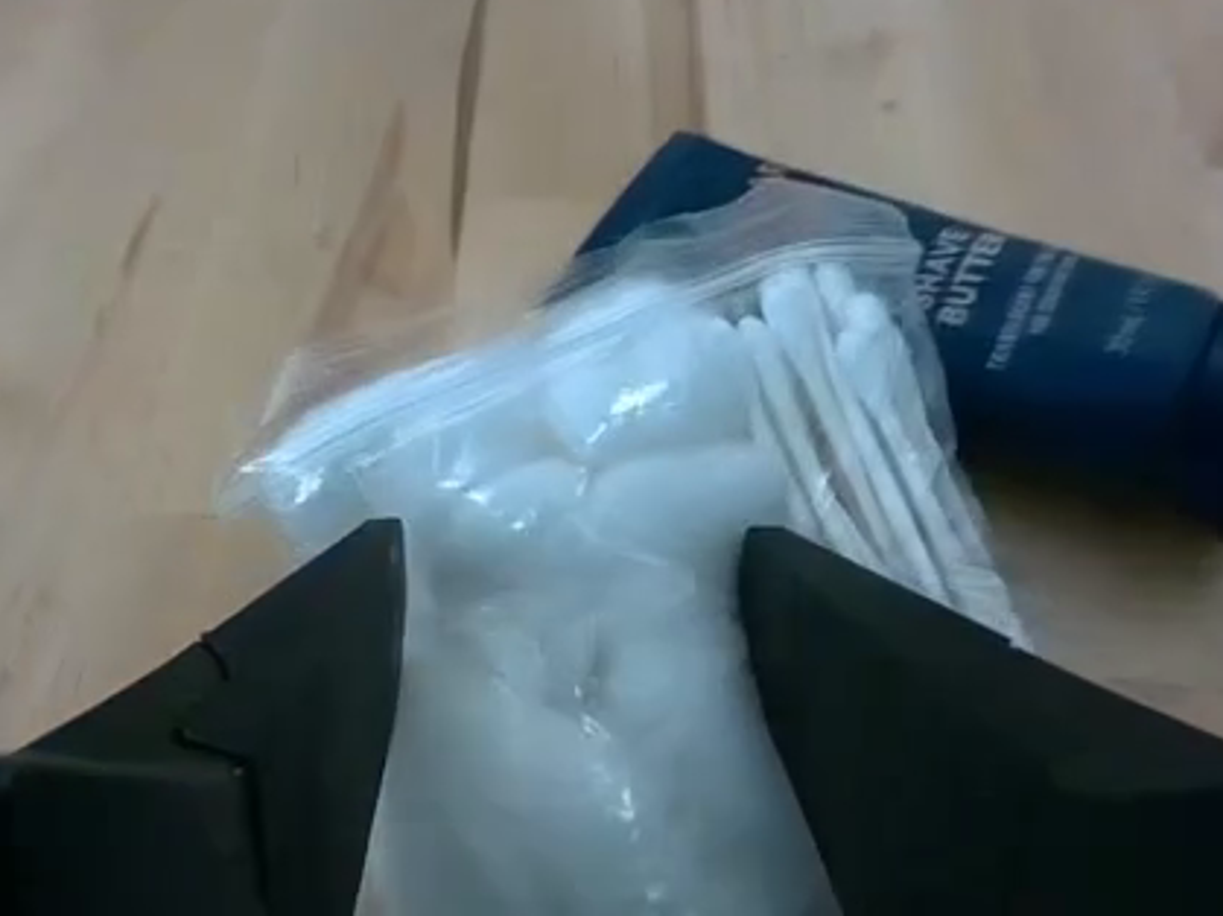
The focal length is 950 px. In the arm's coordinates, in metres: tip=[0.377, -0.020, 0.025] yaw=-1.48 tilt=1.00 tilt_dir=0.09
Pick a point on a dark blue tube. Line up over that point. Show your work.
Dark blue tube: pixel (1066, 366)
Where the gripper would land: (577, 563)
Offset right in the picture ≈ 0.061 m
Offset up in the picture ≈ 0.023 m
Picture right, in the arm's axes = (cos(yaw), sin(yaw)) = (cos(-1.48), sin(-1.48)) = (0.091, -0.996)
Picture up, in the arm's axes = (-sin(yaw), cos(yaw)) = (0.996, 0.091)
Move = offset right × picture right + offset up × picture up = 0.061 × (0.091, -0.996) + 0.023 × (0.996, 0.091) = (0.028, -0.059) m
Goal = tip + move = (0.377, -0.020) + (0.028, -0.059) = (0.405, -0.079) m
Length of the move = √(0.028² + (-0.059)²) = 0.065 m
Already lined up (within 0.02 m)? 0.065 ≥ 0.02, so no
